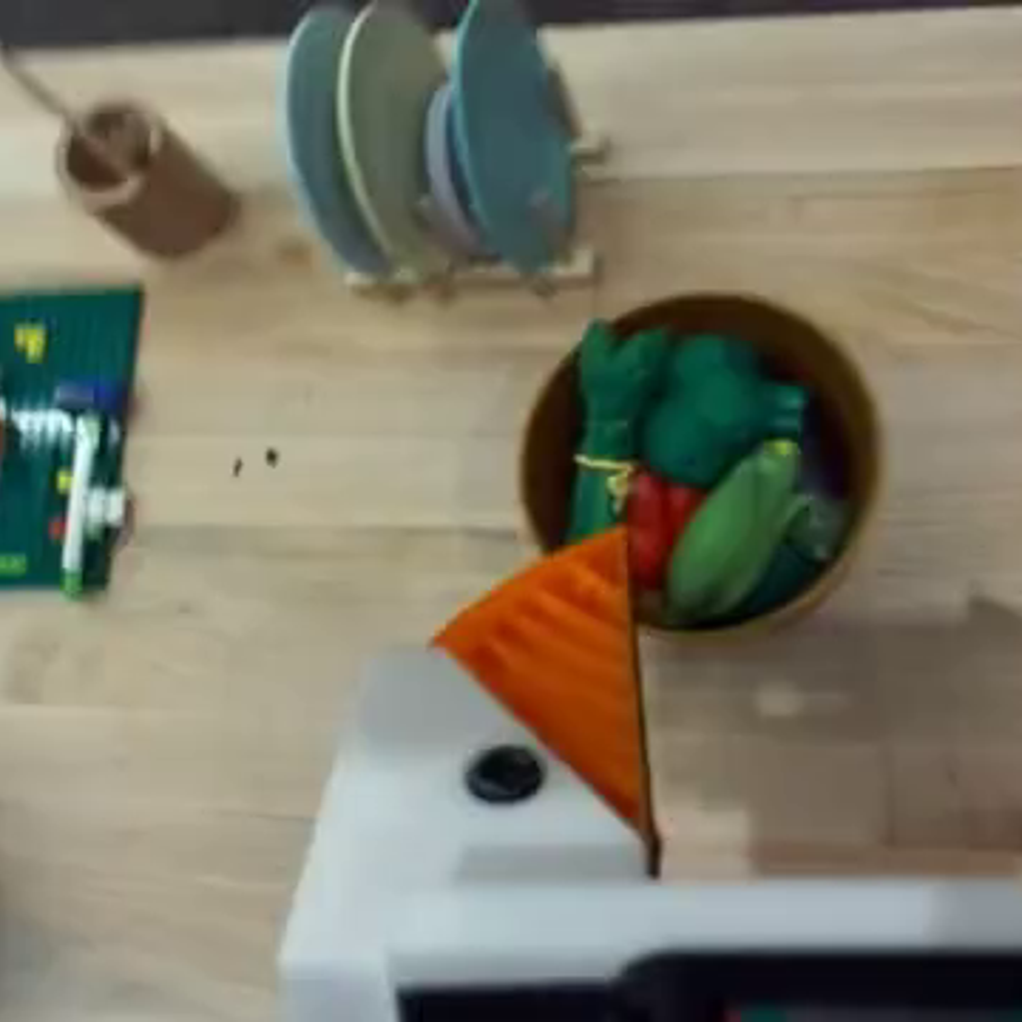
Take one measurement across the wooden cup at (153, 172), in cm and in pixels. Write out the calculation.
Actual span: about 5.3 cm
Edge pixels: (106, 219), (183, 143)
Span in the image = sqrt((183 - 106)^2 + (219 - 143)^2) = 108 px
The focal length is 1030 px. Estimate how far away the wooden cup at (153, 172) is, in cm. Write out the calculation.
Depth = focal length * actual span / span in the image = 1030 * 5.3 / 108 = 50.5 cm
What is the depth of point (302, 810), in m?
0.488
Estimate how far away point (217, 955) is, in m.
0.478
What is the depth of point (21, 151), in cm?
58.9
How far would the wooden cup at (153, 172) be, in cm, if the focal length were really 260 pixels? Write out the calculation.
Depth = focal length * actual span / span in the image = 260 * 5.3 / 108 = 12.8 cm
